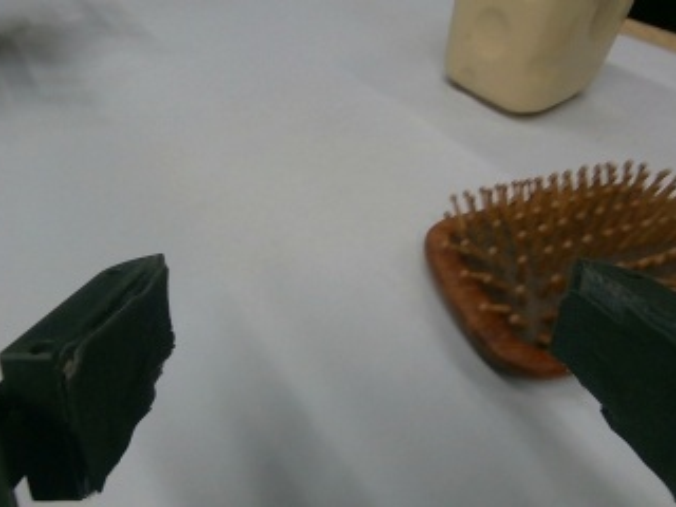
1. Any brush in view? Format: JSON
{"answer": true}
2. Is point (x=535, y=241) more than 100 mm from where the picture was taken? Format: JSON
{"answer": true}
